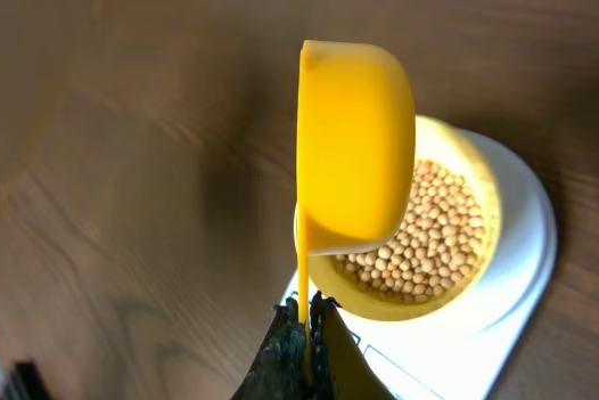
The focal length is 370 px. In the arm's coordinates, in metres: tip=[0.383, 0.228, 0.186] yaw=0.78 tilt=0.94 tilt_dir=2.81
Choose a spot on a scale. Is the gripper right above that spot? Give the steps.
Scale: pixel (434, 354)
Going straight down, the gripper lands at: (438, 348)
Offset right in the image ≈ -0.004 m
Offset up in the image ≈ -0.004 m
Image right, in the arm's axes = (cos(yaw), sin(yaw)) = (cos(0.78), sin(0.78)) = (0.711, 0.703)
Image up, in the arm's axes = (-sin(yaw), cos(yaw)) = (-0.703, 0.711)
Move = offset right × image right + offset up × image up = -0.004 × (0.711, 0.703) + (-0.004) × (-0.703, 0.711) = (0.000, -0.006) m
New position = tip + move = (0.383, 0.228) + (0.000, -0.006) = (0.383, 0.222) m
Distance to move = √(0.000² + (-0.006)²) = 0.006 m
Lined up (within 0.02 m)? 0.006 < 0.02, so yes
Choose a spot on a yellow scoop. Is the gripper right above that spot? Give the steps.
Yellow scoop: pixel (357, 129)
Going straight down, the gripper lands at: (438, 348)
Offset right in the image ≈ 0.024 m (measured in the arm's xy plane; from this camera angle, the point appears left of the landing spot)
Offset up in the image ≈ 0.050 m
Image right, in the arm's axes = (cos(yaw), sin(yaw)) = (cos(0.78), sin(0.78)) = (0.711, 0.703)
Image up, in the arm's axes = (-sin(yaw), cos(yaw)) = (-0.703, 0.711)
Move = offset right × image right + offset up × image up = 0.024 × (0.711, 0.703) + 0.050 × (-0.703, 0.711) = (-0.018, 0.052) m
New position = tip + move = (0.383, 0.228) + (-0.018, 0.052) = (0.365, 0.280) m
Distance to move = √((-0.018)² + 0.052²) = 0.055 m
Lined up (within 0.02 m)? 0.055 ≥ 0.02, so no
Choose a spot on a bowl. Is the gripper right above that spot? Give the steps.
Bowl: pixel (444, 147)
Going straight down, the gripper lands at: (438, 348)
Offset right in the image ≈ 0.029 m
Offset up in the image ≈ 0.102 m
Image right, in the arm's axes = (cos(yaw), sin(yaw)) = (cos(0.78), sin(0.78)) = (0.711, 0.703)
Image up, in the arm's axes = (-sin(yaw), cos(yaw)) = (-0.703, 0.711)
Move = offset right × image right + offset up × image up = 0.029 × (0.711, 0.703) + 0.102 × (-0.703, 0.711) = (-0.051, 0.093) m
New position = tip + move = (0.383, 0.228) + (-0.051, 0.093) = (0.332, 0.321) m
Distance to move = √((-0.051)² + 0.093²) = 0.106 m
Lined up (within 0.02 m)? 0.106 ≥ 0.02, so no
